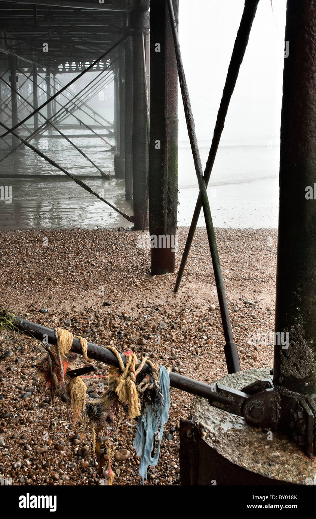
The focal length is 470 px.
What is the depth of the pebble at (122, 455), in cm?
300.4
